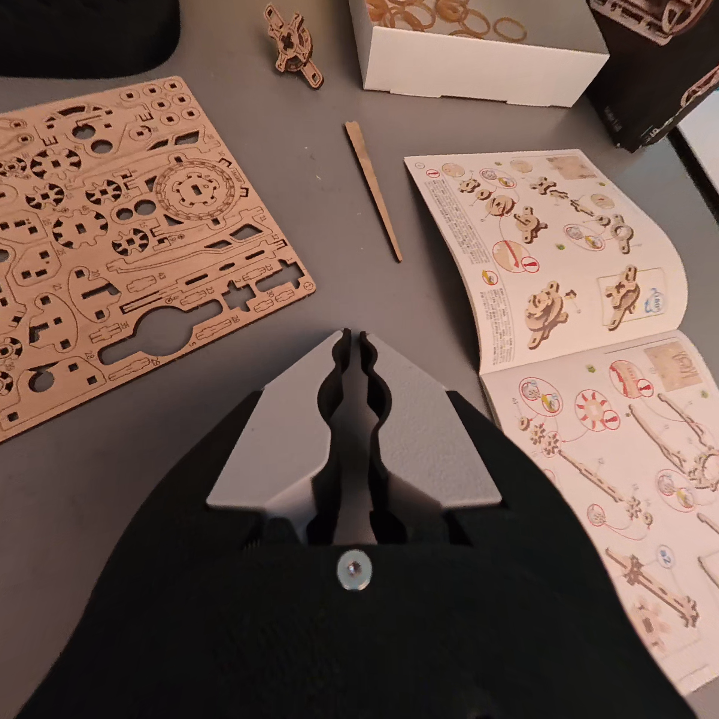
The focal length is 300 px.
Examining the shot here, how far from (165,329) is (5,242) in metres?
0.083

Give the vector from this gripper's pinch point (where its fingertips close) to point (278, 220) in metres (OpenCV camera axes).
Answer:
(-0.044, -0.065, 0.016)

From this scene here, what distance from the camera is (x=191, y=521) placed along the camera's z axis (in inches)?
2.39

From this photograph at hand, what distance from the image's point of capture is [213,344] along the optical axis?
0.472 feet

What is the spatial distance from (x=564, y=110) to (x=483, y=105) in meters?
0.071

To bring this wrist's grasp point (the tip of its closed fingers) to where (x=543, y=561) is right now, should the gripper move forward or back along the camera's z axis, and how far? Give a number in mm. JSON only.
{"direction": "back", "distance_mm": 99}

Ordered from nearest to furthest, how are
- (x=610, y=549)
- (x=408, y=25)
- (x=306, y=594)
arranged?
1. (x=306, y=594)
2. (x=610, y=549)
3. (x=408, y=25)

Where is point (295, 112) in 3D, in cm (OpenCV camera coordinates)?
(-4.1, -15.9, 19.4)

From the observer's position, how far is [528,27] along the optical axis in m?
0.257

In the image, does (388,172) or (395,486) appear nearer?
(395,486)

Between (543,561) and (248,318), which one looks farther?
(248,318)

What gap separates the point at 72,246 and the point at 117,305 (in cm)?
3.9

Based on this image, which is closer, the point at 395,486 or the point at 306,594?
the point at 306,594

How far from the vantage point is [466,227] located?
0.565 ft

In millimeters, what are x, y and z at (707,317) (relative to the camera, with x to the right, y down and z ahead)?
(227, -27, 197)

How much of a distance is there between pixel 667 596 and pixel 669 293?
6.25 inches

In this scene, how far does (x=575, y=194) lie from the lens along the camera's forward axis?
0.196 meters

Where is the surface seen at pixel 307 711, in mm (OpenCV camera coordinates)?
(-6, 43, 37)

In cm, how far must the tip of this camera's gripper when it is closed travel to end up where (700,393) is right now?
20.3

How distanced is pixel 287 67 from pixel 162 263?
159 mm

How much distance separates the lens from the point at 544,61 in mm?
203

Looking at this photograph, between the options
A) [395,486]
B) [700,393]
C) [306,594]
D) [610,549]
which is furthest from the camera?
[700,393]

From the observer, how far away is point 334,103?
201 mm

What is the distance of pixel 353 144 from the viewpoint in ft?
0.621

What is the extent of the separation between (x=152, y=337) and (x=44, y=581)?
9.8cm

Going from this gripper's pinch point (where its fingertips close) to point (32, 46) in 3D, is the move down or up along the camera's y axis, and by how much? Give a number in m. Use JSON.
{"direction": "up", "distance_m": 0.154}

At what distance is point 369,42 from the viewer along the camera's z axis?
186 millimetres
